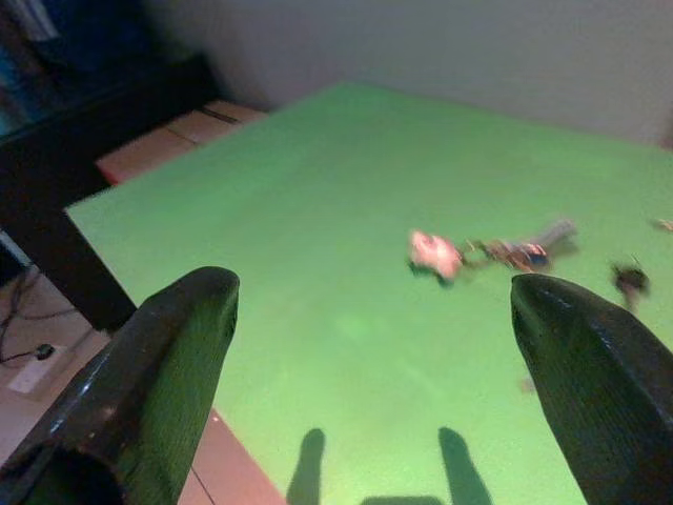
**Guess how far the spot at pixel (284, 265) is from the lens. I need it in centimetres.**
37.4 centimetres

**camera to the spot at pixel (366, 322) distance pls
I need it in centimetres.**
31.6 centimetres

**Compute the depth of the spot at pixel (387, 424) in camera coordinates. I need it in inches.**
10.2 inches

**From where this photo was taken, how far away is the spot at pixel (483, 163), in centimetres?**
44.7 centimetres

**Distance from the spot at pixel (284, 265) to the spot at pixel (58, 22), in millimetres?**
952 millimetres

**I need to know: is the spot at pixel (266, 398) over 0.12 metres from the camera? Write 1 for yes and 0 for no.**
1

